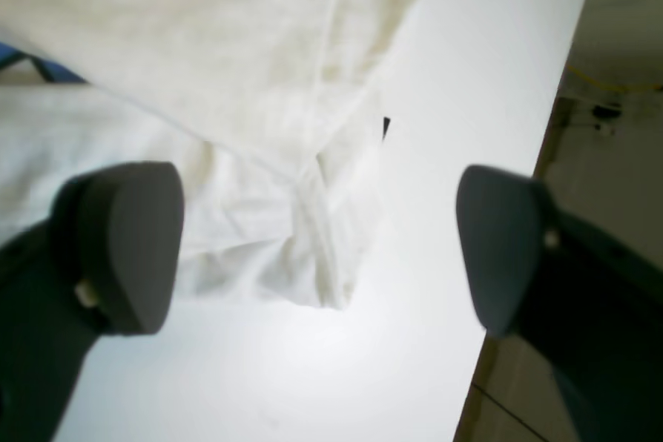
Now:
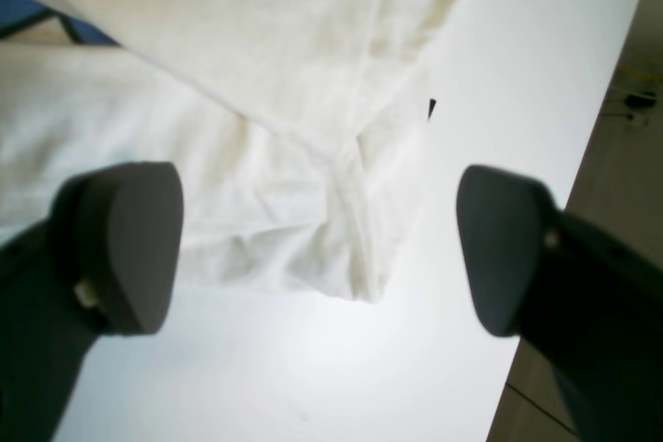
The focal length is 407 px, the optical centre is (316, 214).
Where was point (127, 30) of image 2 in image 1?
[94, 68]
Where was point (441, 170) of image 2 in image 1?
[401, 182]
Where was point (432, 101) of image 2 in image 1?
[386, 119]
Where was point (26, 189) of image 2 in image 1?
[8, 218]
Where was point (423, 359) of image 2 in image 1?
[395, 361]
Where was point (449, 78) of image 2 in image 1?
[400, 97]
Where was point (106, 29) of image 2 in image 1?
[73, 68]
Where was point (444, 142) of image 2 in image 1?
[401, 156]
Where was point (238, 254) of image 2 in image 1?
[210, 269]
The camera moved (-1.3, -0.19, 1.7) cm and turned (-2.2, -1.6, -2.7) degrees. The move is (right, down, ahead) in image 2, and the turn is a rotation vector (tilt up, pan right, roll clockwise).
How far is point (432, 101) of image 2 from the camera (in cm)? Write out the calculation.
Same point in image 1: (386, 119)
Lens distortion: small
Corrected for the turn = (386, 119) rotated by (2.2, 1.6, 2.7) degrees = (403, 106)
Disparity in x = 403 - 432 = -29 px
Pixels from centre = 403 - 316 = 87 px
Depth = (focal length × move right - pixels from centre × move ahead) / disparity = (407 × (-1.3) - 87 × 1.7) / (-29) = (-529.1 - 147.9) / (-29) = -677 / (-29) = 23.3 cm
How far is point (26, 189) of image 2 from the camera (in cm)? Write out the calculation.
Same point in image 1: (8, 218)
Lens distortion: small
Corrected for the turn = (8, 218) rotated by (2.2, 1.6, 2.7) degrees = (26, 188)
Disparity in y = 188 - 189 = -1 px, too small to triangulate
Depth by eye ≈ 14.7 cm
